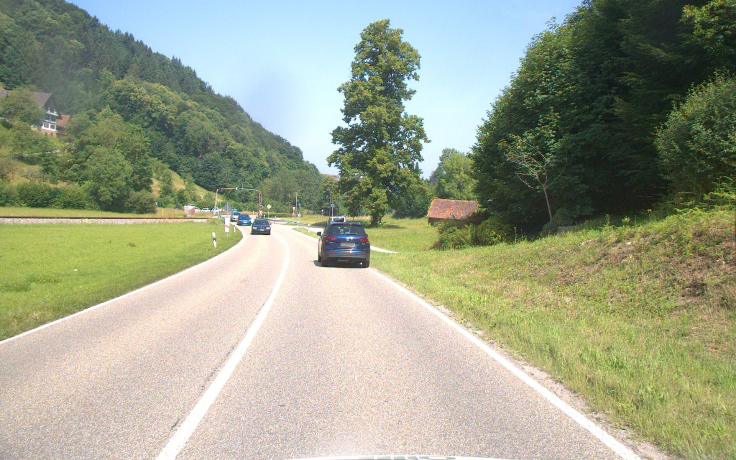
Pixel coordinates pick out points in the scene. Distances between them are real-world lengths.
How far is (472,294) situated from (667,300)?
13.2 ft

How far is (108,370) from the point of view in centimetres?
648

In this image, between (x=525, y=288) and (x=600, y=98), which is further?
(x=600, y=98)

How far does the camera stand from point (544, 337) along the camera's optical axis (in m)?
8.05

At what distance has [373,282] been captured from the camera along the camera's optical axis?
17.2 meters

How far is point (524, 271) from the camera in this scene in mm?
13781

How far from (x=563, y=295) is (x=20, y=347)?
8.33 meters

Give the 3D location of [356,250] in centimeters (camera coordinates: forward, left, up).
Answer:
(2187, 62, -83)

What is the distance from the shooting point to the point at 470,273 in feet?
52.5

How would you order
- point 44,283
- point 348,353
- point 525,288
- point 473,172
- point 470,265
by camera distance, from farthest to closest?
point 473,172
point 44,283
point 470,265
point 525,288
point 348,353

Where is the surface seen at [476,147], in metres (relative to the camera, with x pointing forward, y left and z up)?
(31.37, -5.21, 3.80)

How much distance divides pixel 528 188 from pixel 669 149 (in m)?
11.0

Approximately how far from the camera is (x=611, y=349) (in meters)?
7.18

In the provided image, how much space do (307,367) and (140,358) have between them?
199cm

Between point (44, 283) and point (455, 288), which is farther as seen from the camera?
point (44, 283)

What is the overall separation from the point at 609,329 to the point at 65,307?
8.78 m

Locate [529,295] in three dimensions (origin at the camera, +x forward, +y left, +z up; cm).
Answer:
(1128, -283, -120)

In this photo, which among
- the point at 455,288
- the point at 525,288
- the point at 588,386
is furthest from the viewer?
the point at 455,288

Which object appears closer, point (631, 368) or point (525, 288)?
point (631, 368)

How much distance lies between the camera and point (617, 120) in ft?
87.9

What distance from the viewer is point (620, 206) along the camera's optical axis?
3252 cm

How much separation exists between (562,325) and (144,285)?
10372 mm

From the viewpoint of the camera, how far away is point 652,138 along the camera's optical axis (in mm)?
20793
